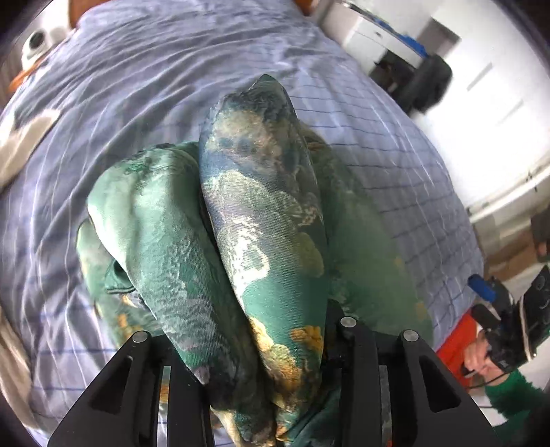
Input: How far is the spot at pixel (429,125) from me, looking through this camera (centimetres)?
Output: 152.2 centimetres from the camera.
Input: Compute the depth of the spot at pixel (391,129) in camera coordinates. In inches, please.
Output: Its depth is about 18.5 inches.
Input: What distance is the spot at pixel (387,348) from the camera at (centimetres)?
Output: Estimated at 6.5 centimetres.
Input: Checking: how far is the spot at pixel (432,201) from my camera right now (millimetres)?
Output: Close to 396 millimetres.
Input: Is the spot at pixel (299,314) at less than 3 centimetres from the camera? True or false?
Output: false
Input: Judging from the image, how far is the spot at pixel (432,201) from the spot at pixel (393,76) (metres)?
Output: That's roughly 1.774 metres.
